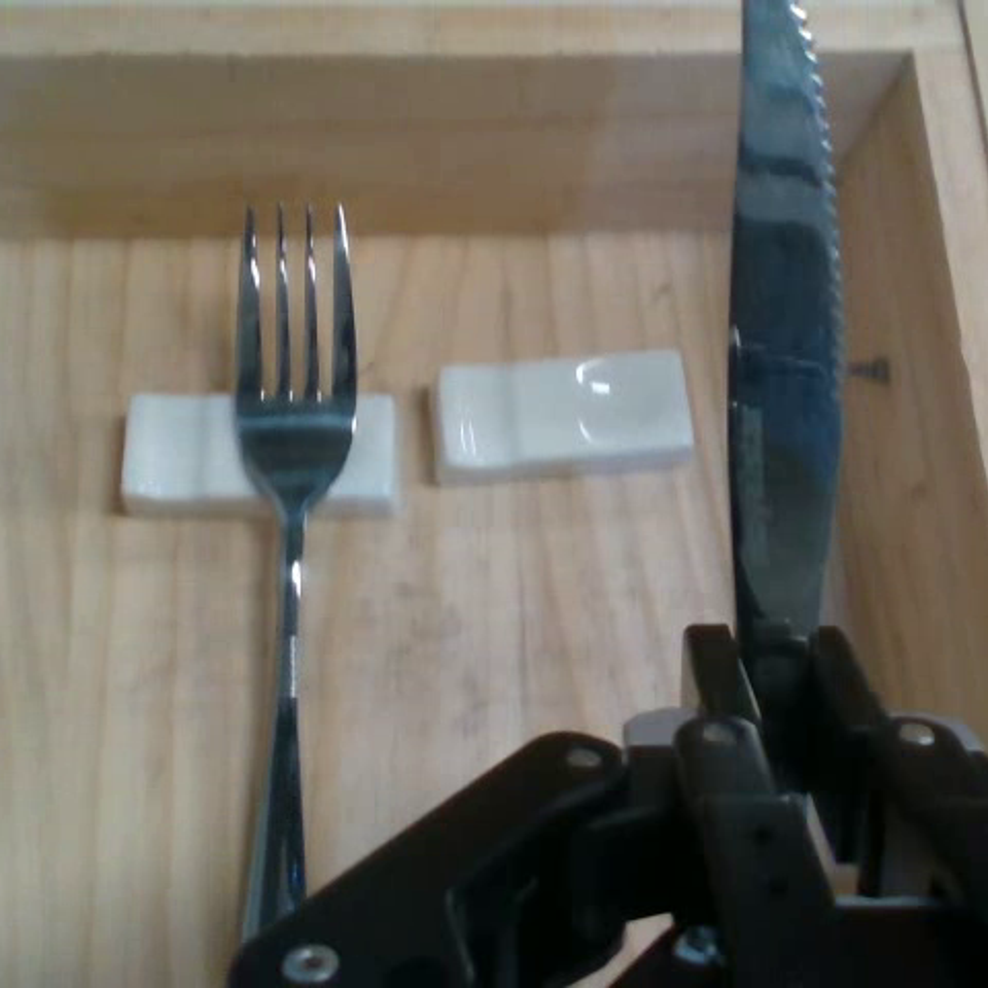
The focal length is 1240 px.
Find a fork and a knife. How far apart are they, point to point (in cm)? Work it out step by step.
Fork: pixel (293, 433), depth: about 35.2 cm
Knife: pixel (787, 369), depth: about 17.1 cm
Gap in the image plane: about 10.4 cm
Depth gap = 35.2 - 17.1 = 18.1 cm
Total distance = sqrt(gap in the image plane^2 + depth gap^2) = sqrt(10.4^2 + 18.1^2) = 20.9 cm
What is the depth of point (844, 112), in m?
0.35
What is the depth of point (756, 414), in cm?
17.3
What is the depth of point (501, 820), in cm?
12.4
